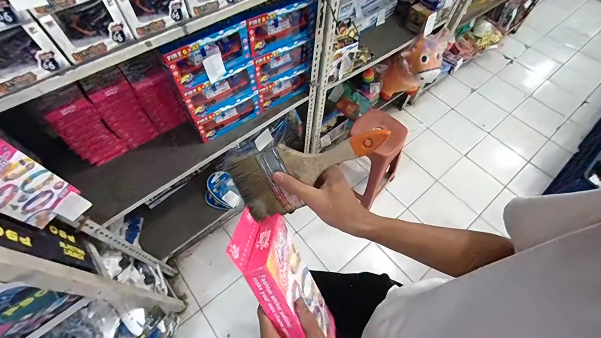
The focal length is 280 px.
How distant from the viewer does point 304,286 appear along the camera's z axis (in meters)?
0.368

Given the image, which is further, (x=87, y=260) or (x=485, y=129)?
(x=485, y=129)

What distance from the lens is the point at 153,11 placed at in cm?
56.5

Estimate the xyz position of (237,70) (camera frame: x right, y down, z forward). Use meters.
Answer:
(-0.194, -0.304, 0.847)

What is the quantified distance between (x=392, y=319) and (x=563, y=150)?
2315mm

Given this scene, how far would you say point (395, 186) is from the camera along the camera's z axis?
1728 millimetres

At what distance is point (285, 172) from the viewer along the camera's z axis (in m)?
0.373

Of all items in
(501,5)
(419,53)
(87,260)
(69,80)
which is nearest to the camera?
(69,80)

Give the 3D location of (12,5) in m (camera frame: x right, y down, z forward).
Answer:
(-0.424, -0.241, 0.407)

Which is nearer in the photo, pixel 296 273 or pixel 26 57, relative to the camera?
pixel 296 273

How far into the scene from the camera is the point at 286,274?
321 mm

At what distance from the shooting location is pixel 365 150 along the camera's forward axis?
0.343 meters

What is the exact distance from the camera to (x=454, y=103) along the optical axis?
2.208 m

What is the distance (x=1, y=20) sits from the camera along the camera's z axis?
1.352 feet

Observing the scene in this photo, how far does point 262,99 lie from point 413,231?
2.535 ft

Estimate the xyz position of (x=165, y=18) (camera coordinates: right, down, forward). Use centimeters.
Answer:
(-28.1, -31.4, 57.2)

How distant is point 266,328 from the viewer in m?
0.295

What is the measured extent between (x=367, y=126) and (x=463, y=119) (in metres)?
1.134

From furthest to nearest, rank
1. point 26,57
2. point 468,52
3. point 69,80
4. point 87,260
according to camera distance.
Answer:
point 468,52 → point 87,260 → point 69,80 → point 26,57

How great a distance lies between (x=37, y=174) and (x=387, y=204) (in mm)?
1539

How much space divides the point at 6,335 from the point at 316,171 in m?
0.824

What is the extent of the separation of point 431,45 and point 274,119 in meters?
0.861

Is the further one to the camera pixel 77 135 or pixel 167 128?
pixel 167 128
